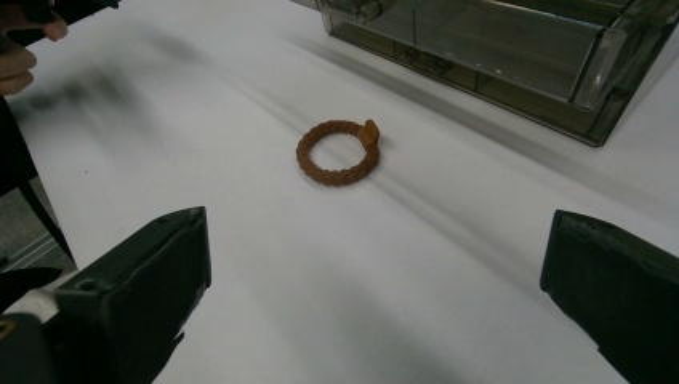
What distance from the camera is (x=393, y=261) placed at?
0.176 m

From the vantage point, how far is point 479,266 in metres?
0.165

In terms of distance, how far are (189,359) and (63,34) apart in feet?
1.026

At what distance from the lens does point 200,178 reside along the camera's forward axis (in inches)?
9.48

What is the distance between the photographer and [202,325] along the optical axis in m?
0.176

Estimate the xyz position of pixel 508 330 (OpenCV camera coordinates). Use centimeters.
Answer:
(7.2, 5.9, 14.7)

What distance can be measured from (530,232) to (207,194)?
19.2 centimetres

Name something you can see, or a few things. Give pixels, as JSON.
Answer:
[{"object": "ring", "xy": [338, 151]}]

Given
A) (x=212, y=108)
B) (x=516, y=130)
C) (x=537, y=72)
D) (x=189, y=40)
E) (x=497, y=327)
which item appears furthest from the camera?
(x=189, y=40)

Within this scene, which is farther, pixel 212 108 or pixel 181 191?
pixel 212 108

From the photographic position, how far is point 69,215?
0.803 feet

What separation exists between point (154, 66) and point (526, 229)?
0.360 meters

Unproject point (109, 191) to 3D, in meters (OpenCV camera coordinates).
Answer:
(-0.167, -0.001, 0.252)

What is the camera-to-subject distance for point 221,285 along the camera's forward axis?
0.188 meters

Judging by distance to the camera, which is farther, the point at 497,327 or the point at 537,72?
the point at 497,327

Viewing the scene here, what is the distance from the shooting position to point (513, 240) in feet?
0.555

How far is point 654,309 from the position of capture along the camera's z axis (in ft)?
0.210

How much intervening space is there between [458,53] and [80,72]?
0.406 metres
